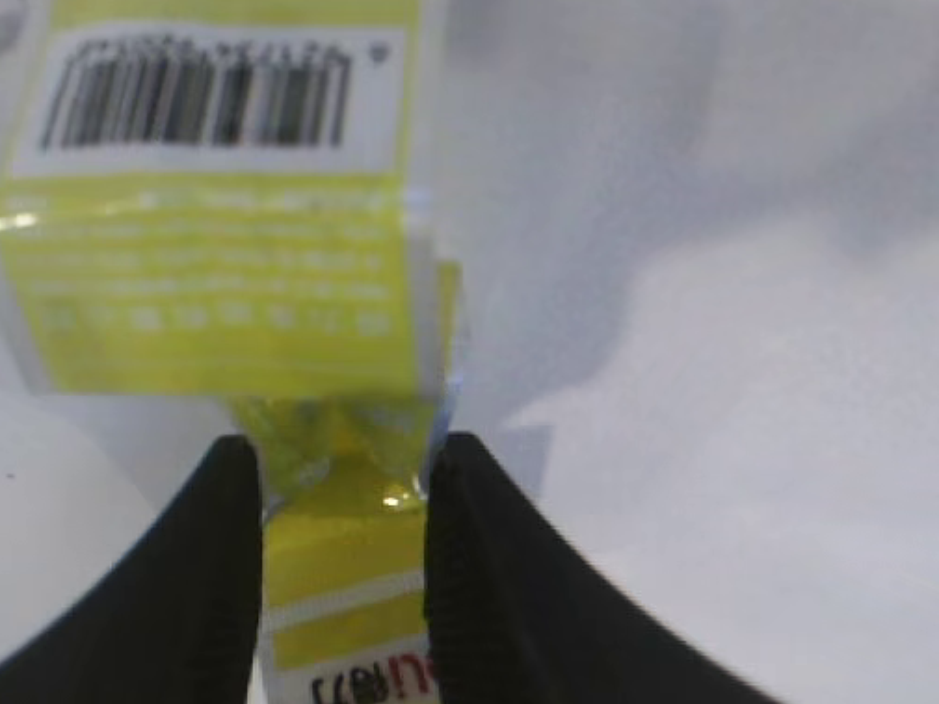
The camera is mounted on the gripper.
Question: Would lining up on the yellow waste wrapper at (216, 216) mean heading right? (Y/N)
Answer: N

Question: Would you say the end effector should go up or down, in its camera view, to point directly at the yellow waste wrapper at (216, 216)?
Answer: Needs to go up.

